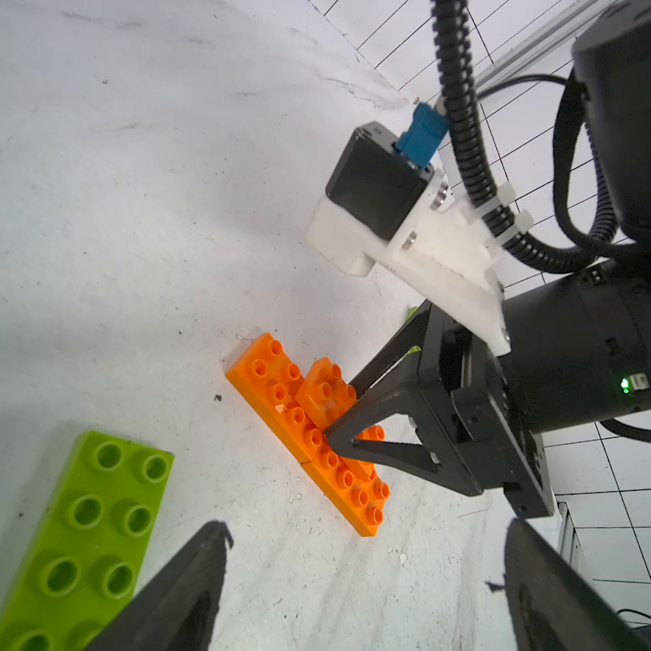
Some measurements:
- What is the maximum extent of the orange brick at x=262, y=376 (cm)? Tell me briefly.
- Roughly 6.3 cm at its longest.
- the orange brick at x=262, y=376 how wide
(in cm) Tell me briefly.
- Approximately 2.8 cm.
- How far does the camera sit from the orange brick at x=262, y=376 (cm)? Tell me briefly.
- Estimated at 18.3 cm.
